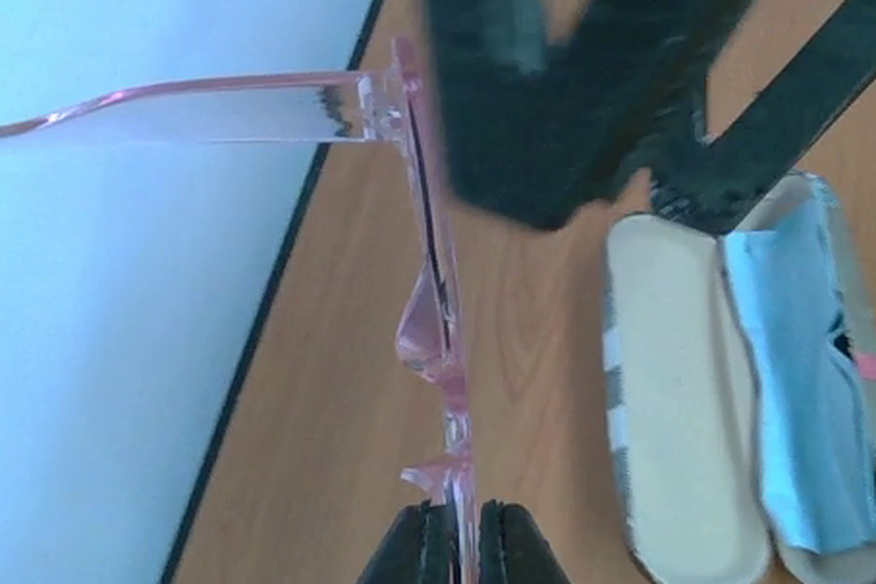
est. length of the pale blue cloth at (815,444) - 129 mm
